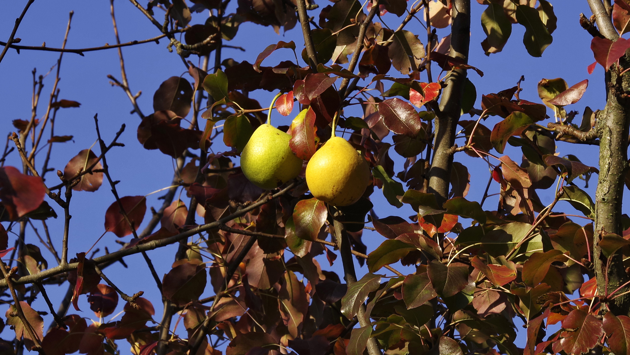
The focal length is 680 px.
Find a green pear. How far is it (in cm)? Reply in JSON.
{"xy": [269, 158], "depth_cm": 69.8}
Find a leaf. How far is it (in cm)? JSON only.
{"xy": [533, 30], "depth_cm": 87.5}
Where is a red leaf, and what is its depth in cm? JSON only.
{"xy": [303, 134], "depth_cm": 66.3}
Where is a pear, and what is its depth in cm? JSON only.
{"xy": [338, 173], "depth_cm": 64.4}
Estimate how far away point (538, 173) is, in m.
0.786
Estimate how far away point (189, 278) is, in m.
0.861
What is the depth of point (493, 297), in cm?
74.5
